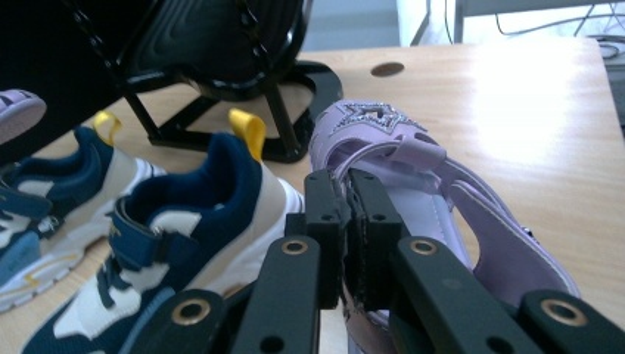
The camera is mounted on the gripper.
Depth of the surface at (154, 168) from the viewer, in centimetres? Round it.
36 cm
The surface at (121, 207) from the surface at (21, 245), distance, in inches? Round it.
7 in
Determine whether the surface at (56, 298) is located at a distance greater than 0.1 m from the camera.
yes
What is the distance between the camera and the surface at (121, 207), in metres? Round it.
0.20 m
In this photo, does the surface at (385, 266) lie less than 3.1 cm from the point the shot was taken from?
no
